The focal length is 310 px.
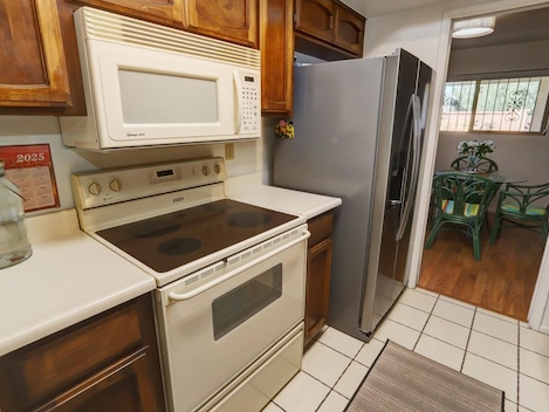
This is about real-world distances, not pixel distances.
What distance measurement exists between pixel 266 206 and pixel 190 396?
2.80 feet

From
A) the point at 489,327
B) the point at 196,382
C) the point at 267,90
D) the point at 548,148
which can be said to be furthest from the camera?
the point at 548,148

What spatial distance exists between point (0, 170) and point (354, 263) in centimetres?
162

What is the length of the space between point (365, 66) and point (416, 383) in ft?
5.40

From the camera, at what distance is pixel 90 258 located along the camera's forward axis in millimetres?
1000

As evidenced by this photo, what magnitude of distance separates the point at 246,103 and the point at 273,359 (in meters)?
1.15

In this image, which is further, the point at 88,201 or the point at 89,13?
the point at 88,201

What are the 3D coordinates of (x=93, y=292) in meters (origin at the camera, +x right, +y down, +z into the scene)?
(-0.47, 0.22, 0.81)

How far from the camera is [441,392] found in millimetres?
1558

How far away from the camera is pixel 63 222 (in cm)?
119

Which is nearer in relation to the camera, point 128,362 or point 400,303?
point 128,362

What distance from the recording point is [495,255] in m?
3.01

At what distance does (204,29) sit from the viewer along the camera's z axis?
1.17 metres

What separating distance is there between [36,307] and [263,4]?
143cm

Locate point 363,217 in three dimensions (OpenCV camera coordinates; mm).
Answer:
(497, 60, 1710)

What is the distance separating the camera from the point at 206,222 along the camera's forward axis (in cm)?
134

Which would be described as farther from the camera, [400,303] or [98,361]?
[400,303]

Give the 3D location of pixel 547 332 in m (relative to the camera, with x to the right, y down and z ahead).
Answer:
(1.75, 0.81, 1.98)

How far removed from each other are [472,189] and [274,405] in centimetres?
252

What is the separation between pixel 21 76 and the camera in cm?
82

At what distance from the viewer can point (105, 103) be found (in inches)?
35.9

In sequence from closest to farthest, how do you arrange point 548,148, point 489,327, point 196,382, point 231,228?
point 196,382 → point 231,228 → point 489,327 → point 548,148

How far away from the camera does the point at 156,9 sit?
40.1 inches
